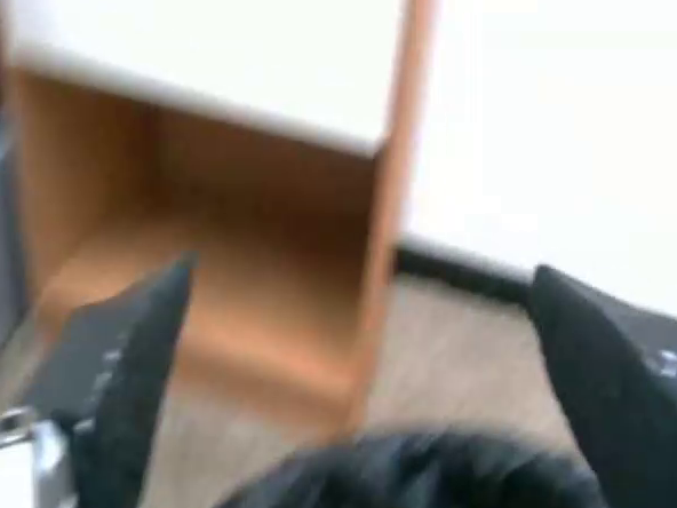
- From where the camera sits, does point <610, 232> lie nearer than point <331, 425>?
= no
- Please tell me whether point <232, 442> or point <401, 252> is farther from the camera.
= point <401, 252>
- I want to know how far point <539, 507> is from the camera. Use cm. Leave out the unit.
= 26.5
- Point <77, 175> vs point <291, 117>: is the first one farther from the camera?
= yes
- Checking: how far is point <401, 252> from point <232, 442>, in cm? Leave out the unit.
= 38.5
- How far is it from point <77, 175> over to point <539, 507>, in cm? Leave out the unit.
= 57.7
